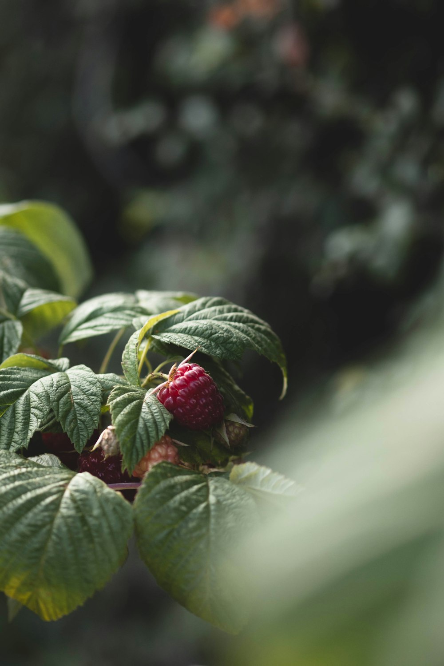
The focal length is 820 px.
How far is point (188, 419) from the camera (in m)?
0.270
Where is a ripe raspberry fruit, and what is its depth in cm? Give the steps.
Location: (192, 398)
Edges: (173, 370), (212, 425)
Apparent size = sqrt((212 - 173)**2 + (425 - 370)**2) = 67 px
True size ~ 2.2 cm
Distance = focal length * true size / apparent size = 820 * 2.2 / 67 = 26.9 cm
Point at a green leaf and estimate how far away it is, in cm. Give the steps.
Location: (196, 540)
Edges: (166, 463), (230, 632)
Apparent size = sqrt((230 - 166)**2 + (632 - 463)**2) = 181 px
True size ~ 5.2 cm
Distance = focal length * true size / apparent size = 820 * 5.2 / 181 = 23.6 cm
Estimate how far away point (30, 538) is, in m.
0.237
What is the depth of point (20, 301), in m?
0.335
